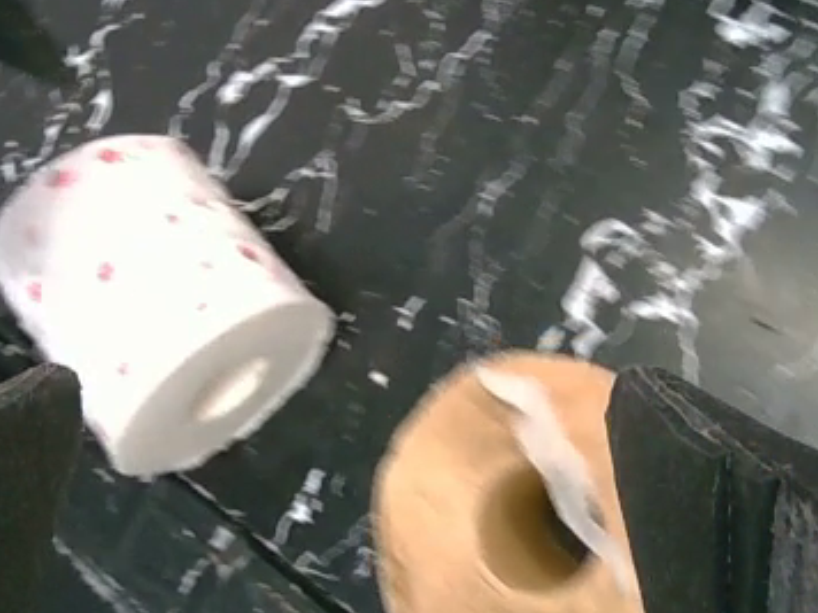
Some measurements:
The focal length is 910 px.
jaw tip to the black marble at (557, 65) distance (centimeters): 30.7
the white roll at (127, 260) left/right from fingers (centimeters; positive means right): -9.7
